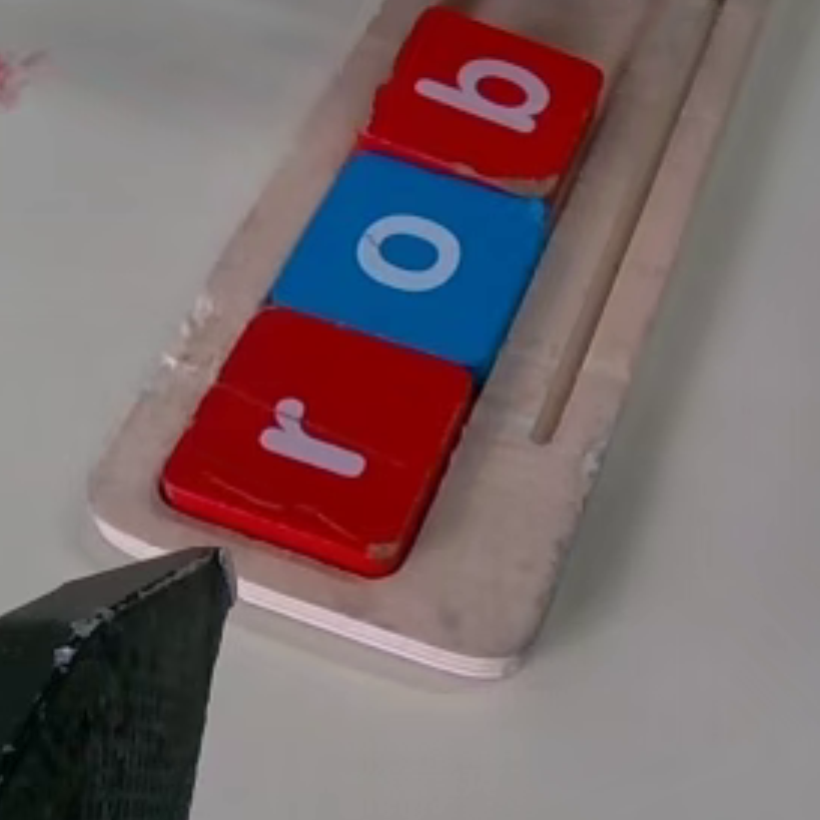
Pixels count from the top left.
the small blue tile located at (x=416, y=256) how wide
3.1 centimeters.
